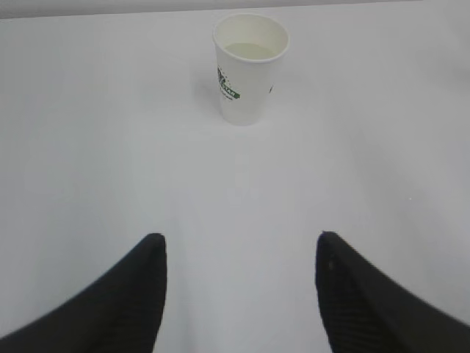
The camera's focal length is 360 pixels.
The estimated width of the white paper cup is 7.0 cm.
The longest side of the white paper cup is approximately 12.6 cm.
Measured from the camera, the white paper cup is 38.3 cm away.
